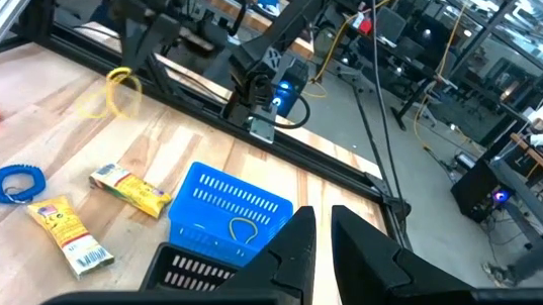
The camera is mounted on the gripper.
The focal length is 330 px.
In the direction the fingers point, how far is the yellow crayon packet located at (x=52, y=211) ahead of the jaws? Answer: 195 millimetres.
In the direction the fingers point, how far is the slotted blue plastic tray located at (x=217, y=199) ahead of the jaws? Answer: 326 millimetres.
How much left-right adjustment before the fingers are lined up with the yellow crayon packet located at (x=52, y=211)? Answer: Left by 260 millimetres.
